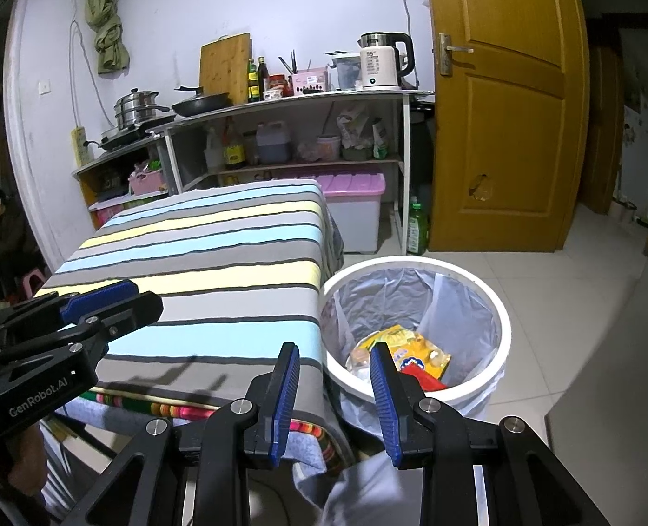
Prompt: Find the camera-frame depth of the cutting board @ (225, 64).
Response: 117.0 cm

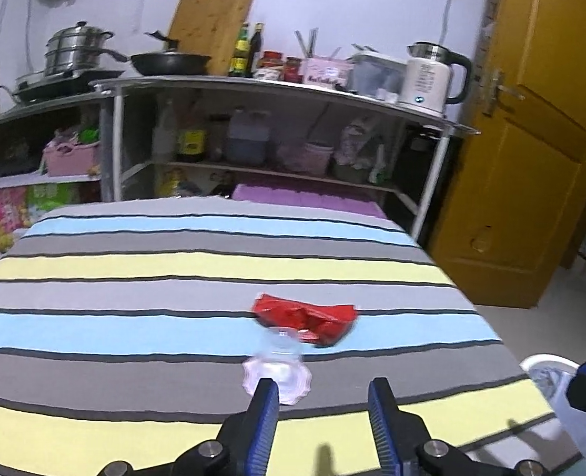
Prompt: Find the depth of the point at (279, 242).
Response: 39.7 cm

